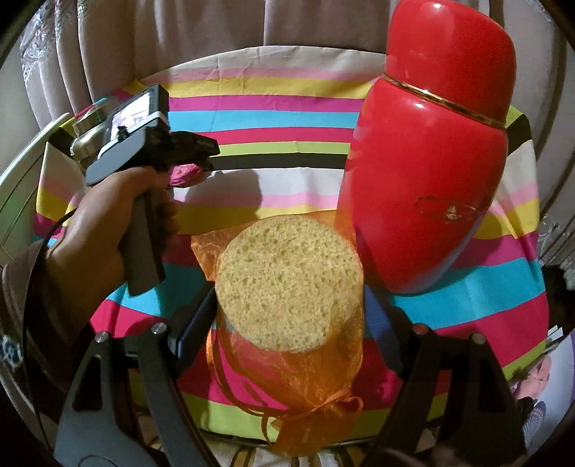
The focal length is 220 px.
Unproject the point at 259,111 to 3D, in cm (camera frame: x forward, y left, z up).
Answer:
(44.9, 6.9, 25.2)

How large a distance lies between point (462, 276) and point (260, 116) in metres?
0.47

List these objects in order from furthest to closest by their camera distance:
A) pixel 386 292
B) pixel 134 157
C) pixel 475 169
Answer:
pixel 386 292, pixel 134 157, pixel 475 169

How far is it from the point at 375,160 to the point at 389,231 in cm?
4.9

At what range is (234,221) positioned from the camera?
25.6 cm

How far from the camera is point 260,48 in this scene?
1.240ft

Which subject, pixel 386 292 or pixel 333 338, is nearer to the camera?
pixel 333 338

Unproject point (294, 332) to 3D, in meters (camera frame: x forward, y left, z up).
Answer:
(0.091, -0.002, -0.048)

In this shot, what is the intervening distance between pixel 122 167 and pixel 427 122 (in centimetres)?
20.5

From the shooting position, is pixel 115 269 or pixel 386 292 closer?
pixel 115 269

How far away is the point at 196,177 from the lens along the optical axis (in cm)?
30.6

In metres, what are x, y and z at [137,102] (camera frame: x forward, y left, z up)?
(0.176, 0.170, 0.136)

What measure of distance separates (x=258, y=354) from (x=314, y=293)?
0.04m

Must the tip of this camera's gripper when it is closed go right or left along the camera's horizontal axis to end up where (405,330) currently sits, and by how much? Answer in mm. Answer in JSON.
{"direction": "right", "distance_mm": 45}

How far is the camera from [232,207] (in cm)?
27.3

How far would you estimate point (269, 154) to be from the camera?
350mm

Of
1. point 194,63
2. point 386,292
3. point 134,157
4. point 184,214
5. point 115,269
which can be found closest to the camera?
point 115,269

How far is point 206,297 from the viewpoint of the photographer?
0.10m

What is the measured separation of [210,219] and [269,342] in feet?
0.66

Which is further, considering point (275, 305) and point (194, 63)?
point (194, 63)

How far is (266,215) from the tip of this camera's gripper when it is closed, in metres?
0.14

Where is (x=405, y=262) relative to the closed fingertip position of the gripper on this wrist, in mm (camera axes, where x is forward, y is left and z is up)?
(16, -83, 8)

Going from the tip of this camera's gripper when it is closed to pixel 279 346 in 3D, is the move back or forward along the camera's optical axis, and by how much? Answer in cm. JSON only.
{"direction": "back", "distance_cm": 4.0}

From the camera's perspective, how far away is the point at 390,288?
0.570ft

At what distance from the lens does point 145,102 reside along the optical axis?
174mm

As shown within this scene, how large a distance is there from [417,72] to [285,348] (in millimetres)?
152

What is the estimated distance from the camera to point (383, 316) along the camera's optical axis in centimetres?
8.4
